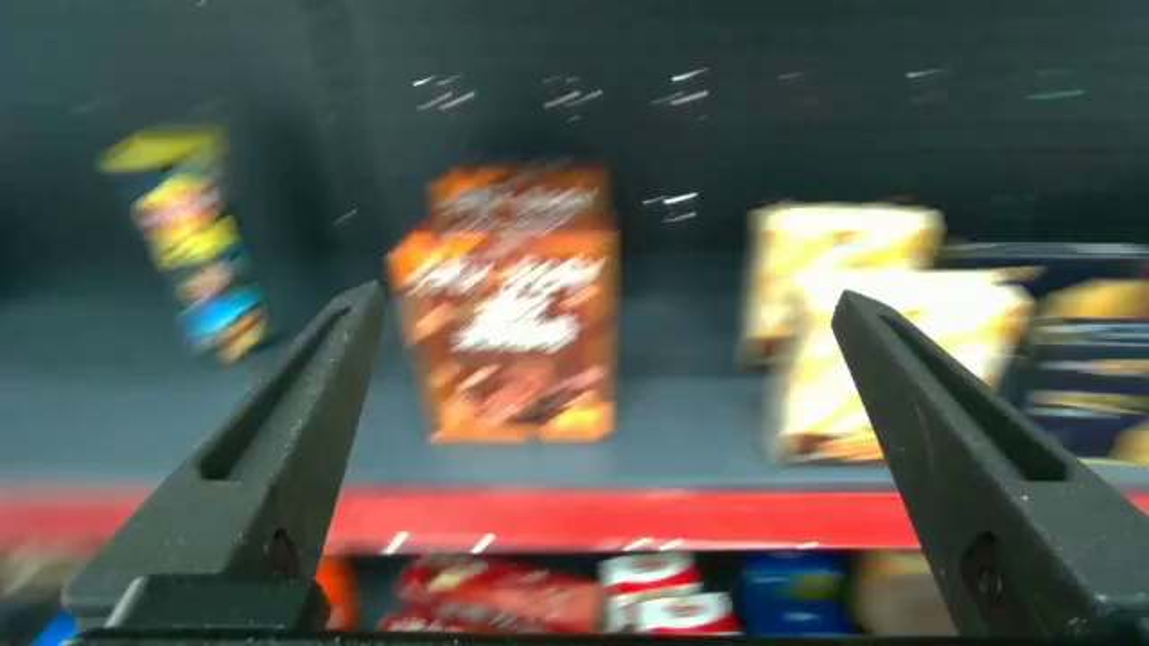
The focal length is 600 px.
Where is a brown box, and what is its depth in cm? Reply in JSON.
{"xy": [505, 266], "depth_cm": 38.2}
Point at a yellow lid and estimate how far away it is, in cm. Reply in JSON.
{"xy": [157, 146], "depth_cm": 46.9}
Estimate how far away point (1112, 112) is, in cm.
52.1
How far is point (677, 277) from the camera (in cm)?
62.8
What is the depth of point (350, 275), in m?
0.644
